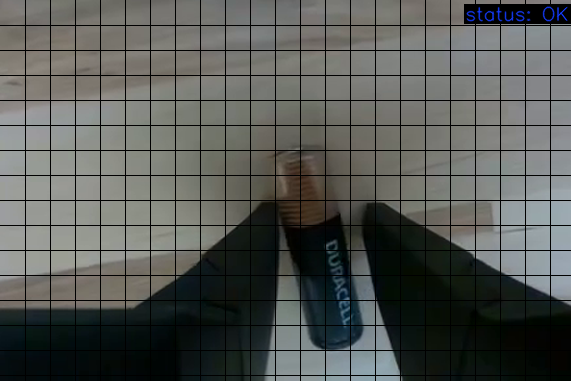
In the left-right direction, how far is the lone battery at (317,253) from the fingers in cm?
Compared with the fingertips, the lone battery at (317,253) sits off to the side by 0.2 centimetres left.
